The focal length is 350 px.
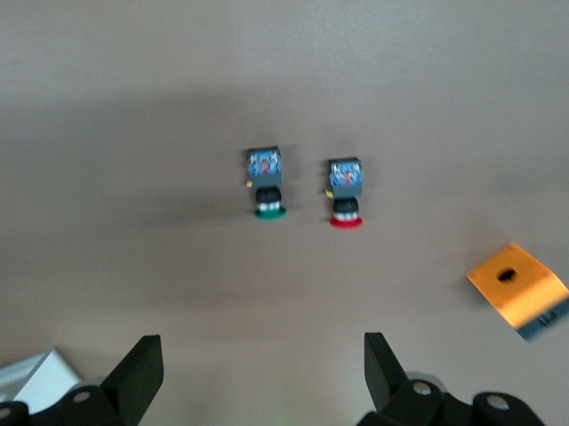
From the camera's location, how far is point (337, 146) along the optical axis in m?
0.385

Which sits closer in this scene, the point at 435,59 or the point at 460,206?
the point at 435,59

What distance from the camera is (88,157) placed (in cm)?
38.5

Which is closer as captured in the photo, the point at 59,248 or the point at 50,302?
the point at 59,248

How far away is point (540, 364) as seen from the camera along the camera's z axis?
52.1cm

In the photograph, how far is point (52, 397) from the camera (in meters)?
0.458

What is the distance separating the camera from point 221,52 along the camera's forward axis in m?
0.345

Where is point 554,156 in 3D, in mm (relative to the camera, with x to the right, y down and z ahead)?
(307, -66, 391)

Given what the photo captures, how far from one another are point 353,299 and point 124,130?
0.352 m

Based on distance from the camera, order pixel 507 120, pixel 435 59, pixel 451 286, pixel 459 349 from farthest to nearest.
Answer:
pixel 459 349 > pixel 451 286 > pixel 507 120 > pixel 435 59

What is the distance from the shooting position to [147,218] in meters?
0.416

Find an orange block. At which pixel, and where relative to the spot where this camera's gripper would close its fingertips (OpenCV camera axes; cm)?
(519,290), offset (27.5, 2.7, 22.2)

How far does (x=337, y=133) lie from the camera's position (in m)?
0.379

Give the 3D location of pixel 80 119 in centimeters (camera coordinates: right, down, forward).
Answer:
(-22.3, -10.3, 36.8)

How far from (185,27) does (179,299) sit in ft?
1.076

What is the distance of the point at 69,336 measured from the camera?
0.486m

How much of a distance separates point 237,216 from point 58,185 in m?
0.211

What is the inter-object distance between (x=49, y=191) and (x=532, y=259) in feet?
1.882
